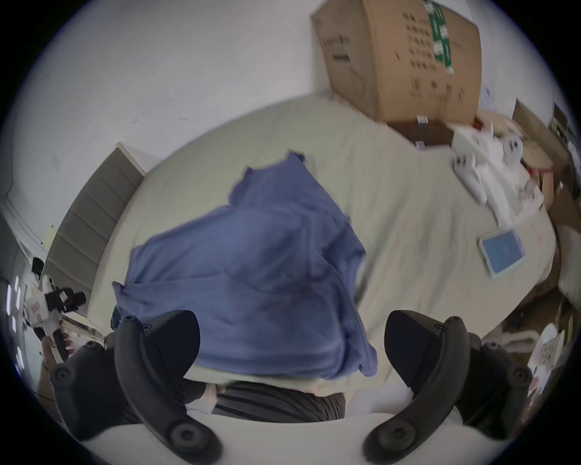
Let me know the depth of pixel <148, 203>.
60.6 centimetres.

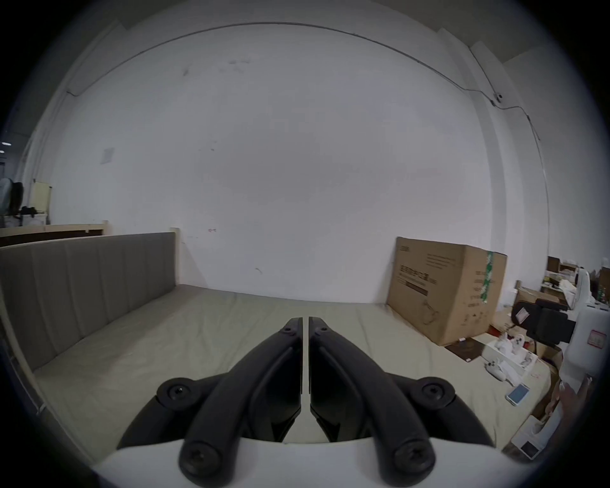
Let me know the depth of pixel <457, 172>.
116.4 centimetres.

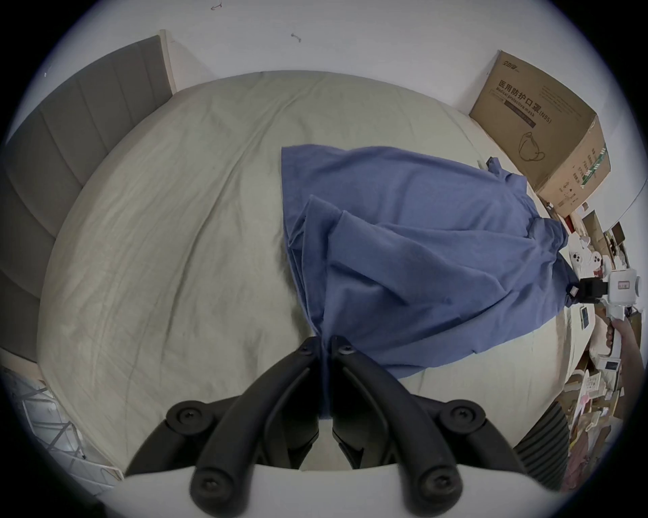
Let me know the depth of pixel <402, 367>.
13.8 centimetres.

